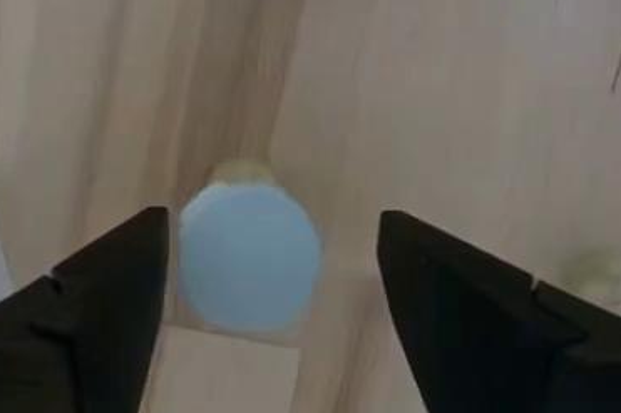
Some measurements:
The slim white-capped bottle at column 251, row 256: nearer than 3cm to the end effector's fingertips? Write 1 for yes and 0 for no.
1
